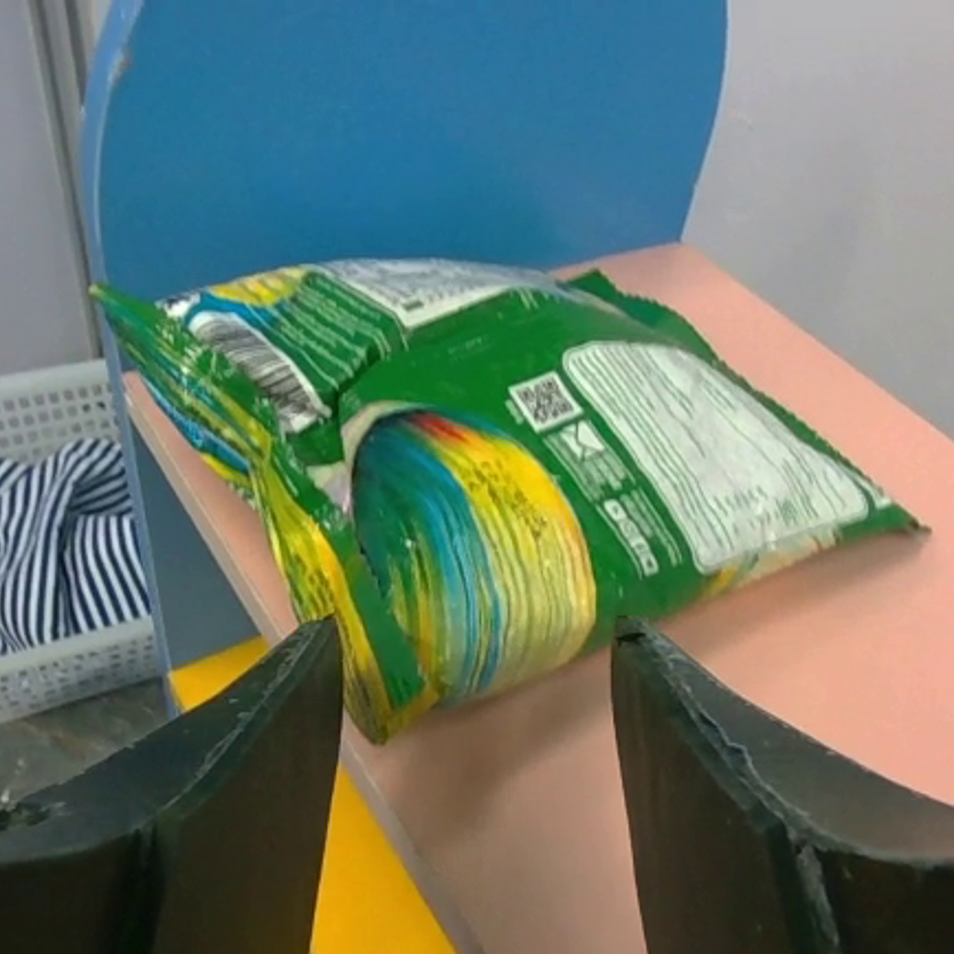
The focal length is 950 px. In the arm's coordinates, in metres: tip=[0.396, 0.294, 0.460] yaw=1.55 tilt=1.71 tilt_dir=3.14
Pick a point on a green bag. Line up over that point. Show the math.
Green bag: pixel (519, 473)
Where the gripper would land: (447, 779)
Gap right in the picture ≈ 0.010 m
Gap up in the picture ≈ 0.048 m
Picture right, in the arm's axes = (cos(yaw), sin(yaw)) = (cos(1.55), sin(1.55)) = (0.021, 1.000)
Picture up, in the arm's axes = (-sin(yaw), cos(yaw)) = (-1.000, 0.021)
Move = gap right × picture right + gap up × picture up = 0.010 × (0.021, 1.000) + 0.048 × (-1.000, 0.021) = (-0.048, 0.011) m
Goal = tip + move = (0.396, 0.294) + (-0.048, 0.011) = (0.348, 0.305) m
Length of the move = √((-0.048)² + 0.011²) = 0.049 m
Lined up before moving (within 0.02 m)? 0.049 ≥ 0.02, so no
